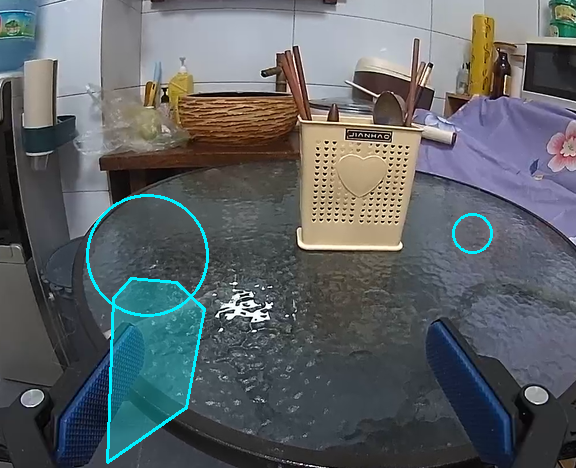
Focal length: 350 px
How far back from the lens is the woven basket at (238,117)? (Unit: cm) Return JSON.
{"estimate_cm": 90.5}
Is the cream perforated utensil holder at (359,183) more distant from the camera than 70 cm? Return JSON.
{"estimate": false}
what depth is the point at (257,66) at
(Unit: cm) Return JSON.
{"estimate_cm": 124.0}
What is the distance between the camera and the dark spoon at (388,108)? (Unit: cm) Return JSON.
{"estimate_cm": 40.3}
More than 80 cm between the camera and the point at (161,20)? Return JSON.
{"estimate": true}
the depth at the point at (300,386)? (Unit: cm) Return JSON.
{"estimate_cm": 24.0}
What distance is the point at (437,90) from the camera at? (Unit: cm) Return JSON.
{"estimate_cm": 135.9}
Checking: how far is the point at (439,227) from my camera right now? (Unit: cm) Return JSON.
{"estimate_cm": 51.8}
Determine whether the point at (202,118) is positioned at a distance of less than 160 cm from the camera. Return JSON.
{"estimate": true}
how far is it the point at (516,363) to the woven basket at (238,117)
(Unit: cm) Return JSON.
{"estimate_cm": 85.3}
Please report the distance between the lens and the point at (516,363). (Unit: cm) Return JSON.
{"estimate_cm": 24.7}
